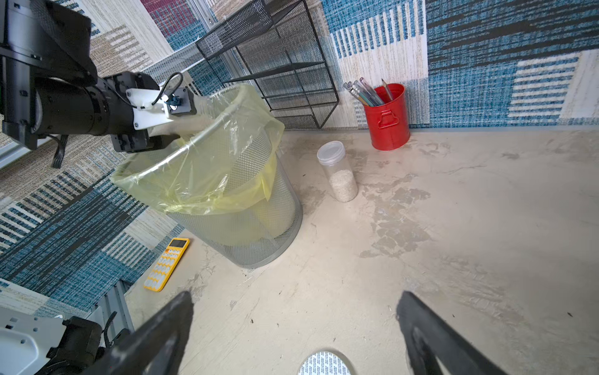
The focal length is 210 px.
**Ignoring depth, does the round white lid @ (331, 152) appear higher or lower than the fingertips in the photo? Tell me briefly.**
The round white lid @ (331, 152) is higher in the photo.

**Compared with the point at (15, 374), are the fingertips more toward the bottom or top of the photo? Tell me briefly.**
The fingertips are closer to the top edge than the point at (15, 374).

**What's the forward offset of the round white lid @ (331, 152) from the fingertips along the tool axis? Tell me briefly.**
Looks like 33.3 cm.

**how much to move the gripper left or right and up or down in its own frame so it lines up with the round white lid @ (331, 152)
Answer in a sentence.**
You'd move 6.6 cm to the right and 4.3 cm down.

